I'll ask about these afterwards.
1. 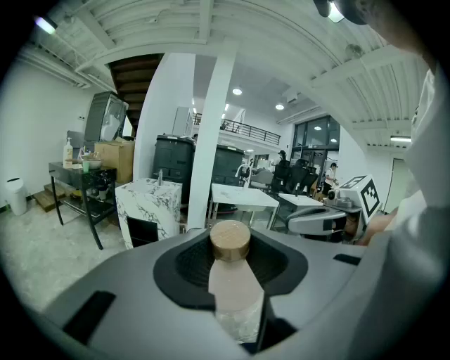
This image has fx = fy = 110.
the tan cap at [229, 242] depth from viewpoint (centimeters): 9
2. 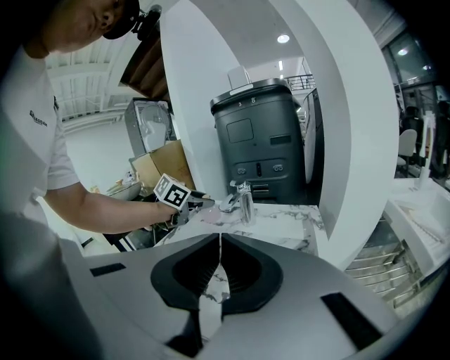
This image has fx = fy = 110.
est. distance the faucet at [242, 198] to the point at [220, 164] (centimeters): 76
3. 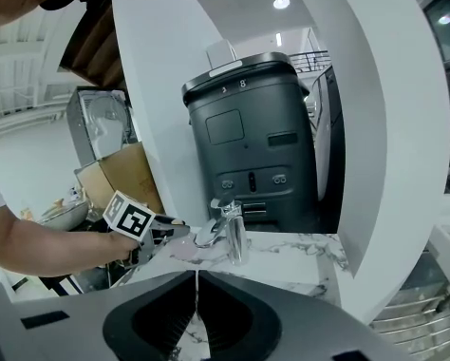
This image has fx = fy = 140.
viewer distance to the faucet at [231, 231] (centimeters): 28
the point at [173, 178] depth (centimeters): 77
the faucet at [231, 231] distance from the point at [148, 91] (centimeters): 79
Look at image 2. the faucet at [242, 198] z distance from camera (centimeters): 31
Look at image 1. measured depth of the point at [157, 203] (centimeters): 68
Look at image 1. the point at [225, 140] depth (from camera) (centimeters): 647
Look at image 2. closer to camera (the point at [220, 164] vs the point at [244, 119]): point at [244, 119]
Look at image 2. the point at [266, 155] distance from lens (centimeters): 59
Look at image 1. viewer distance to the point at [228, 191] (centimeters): 121
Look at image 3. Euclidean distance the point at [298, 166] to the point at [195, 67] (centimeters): 122
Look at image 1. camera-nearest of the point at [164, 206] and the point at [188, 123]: point at [164, 206]
